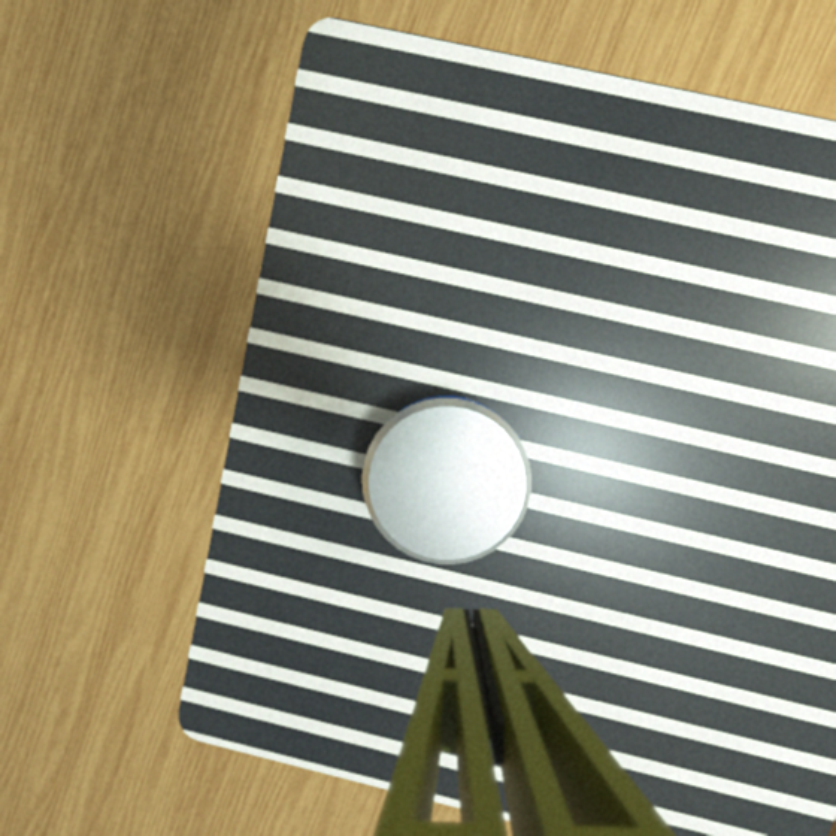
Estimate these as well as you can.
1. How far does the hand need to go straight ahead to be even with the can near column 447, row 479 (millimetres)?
Looks like 123mm.
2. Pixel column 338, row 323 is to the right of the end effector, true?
no
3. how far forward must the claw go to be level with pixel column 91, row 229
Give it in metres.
About 0.159m along the axis.
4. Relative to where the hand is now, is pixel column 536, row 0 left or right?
From what I can see, right.
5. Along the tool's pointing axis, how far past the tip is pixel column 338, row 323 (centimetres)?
About 15.6cm.
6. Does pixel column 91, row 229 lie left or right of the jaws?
Left!
